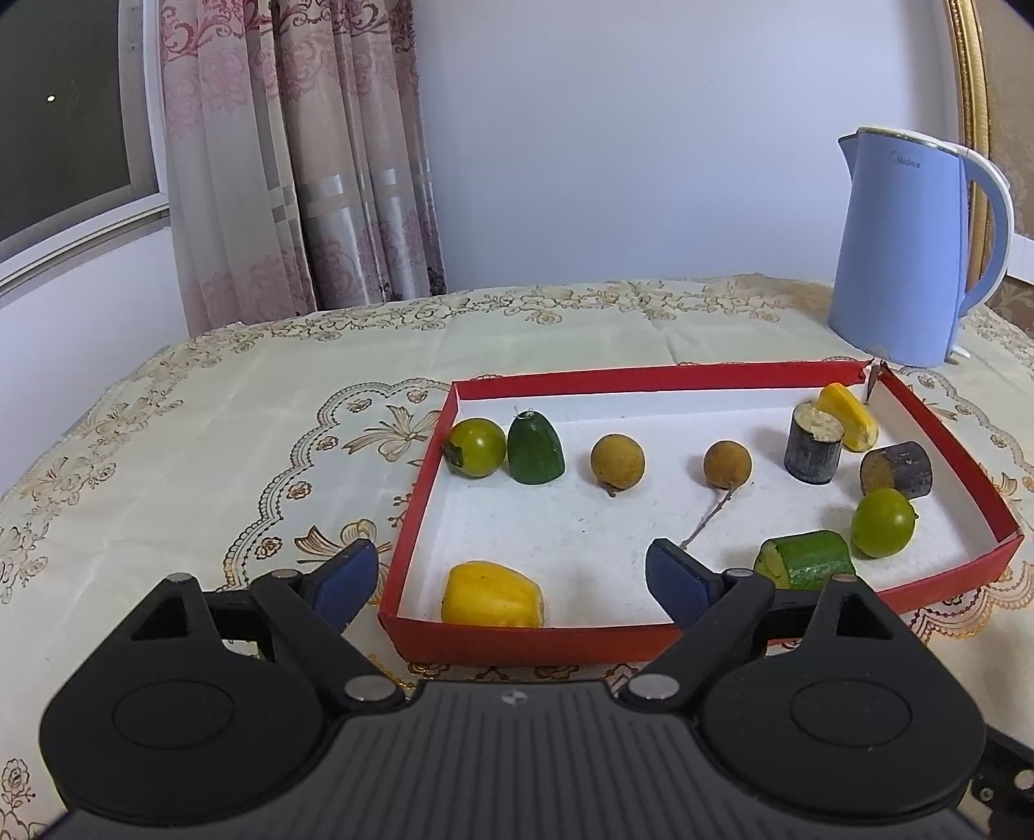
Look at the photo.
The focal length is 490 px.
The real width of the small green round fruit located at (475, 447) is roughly 3.4 cm.
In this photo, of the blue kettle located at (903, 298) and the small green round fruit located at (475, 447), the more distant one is the blue kettle.
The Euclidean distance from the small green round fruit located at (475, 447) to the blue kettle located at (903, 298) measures 43.0 cm.
